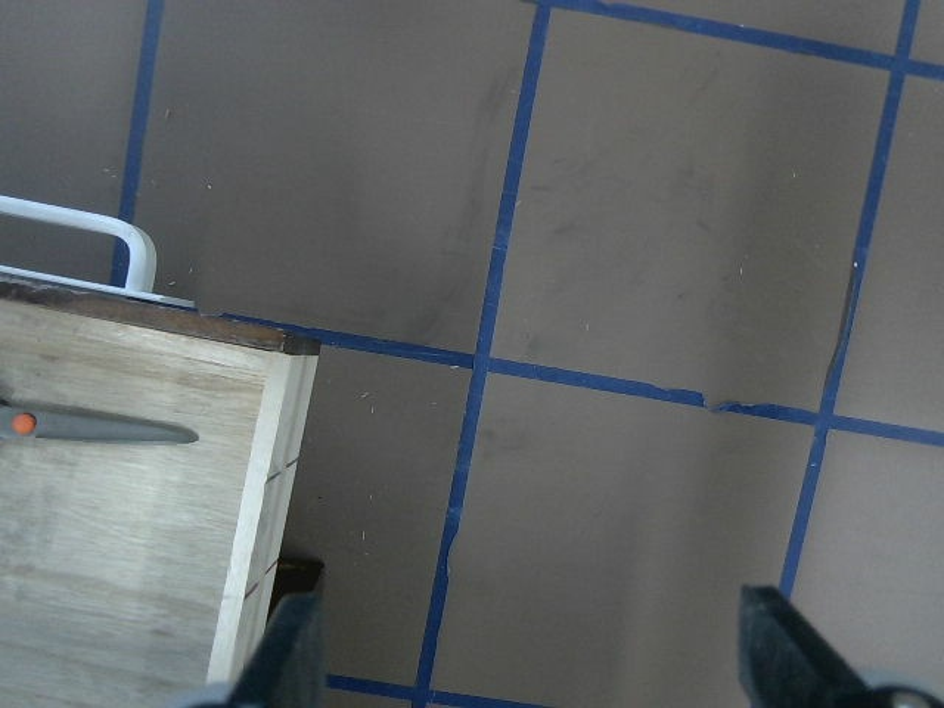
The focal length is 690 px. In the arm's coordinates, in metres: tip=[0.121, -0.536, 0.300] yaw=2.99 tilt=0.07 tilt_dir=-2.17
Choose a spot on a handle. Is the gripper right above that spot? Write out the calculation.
Handle: at (142, 254)
Spot straight below the gripper: (483, 424)
Error right in the picture ≈ -0.154 m
Error up in the picture ≈ 0.101 m
Picture right, in the arm's axes = (cos(yaw), sin(yaw)) = (cos(2.99), sin(2.99)) = (-0.989, 0.151)
Picture up, in the arm's axes = (-sin(yaw), cos(yaw)) = (-0.151, -0.989)
Move = error right × picture right + error up × picture up = -0.154 × (-0.989, 0.151) + 0.101 × (-0.151, -0.989) = (0.137, -0.123) m
Goal = tip + move = (0.121, -0.536) + (0.137, -0.123) = (0.258, -0.659) m
Length of the move = √(0.137² + (-0.123)²) = 0.184 m
Lined up (within 0.02 m)? 0.184 ≥ 0.02, so no
